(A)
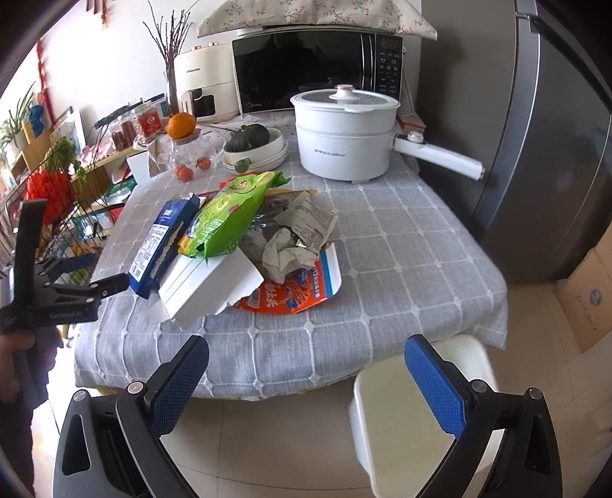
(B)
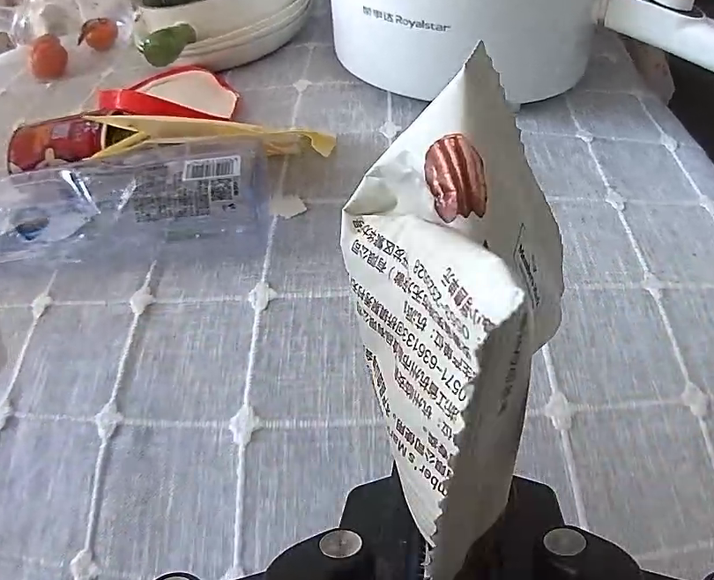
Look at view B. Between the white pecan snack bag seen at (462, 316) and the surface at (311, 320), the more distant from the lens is the surface at (311, 320).
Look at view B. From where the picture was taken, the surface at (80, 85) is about 46 centimetres away.
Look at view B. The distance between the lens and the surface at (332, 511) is 21 centimetres.
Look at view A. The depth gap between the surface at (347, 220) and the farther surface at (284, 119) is 18 centimetres.
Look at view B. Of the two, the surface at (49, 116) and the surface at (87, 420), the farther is the surface at (49, 116).
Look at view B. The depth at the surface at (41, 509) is 21 centimetres.
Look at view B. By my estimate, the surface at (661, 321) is 25 centimetres from the camera.
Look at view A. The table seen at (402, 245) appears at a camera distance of 36 centimetres.
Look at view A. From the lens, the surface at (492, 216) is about 42 centimetres away.
